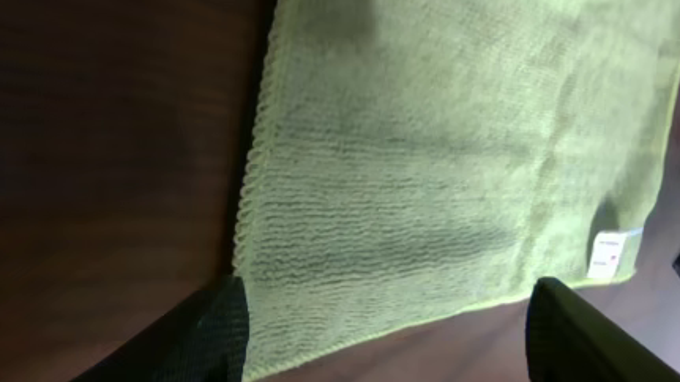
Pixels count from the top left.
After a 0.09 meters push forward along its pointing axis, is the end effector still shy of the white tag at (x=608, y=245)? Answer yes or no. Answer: Yes.
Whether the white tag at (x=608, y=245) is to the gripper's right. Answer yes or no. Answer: Yes.
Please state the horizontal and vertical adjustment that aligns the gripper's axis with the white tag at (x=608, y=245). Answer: 0.139 meters to the right, 0.134 meters down.
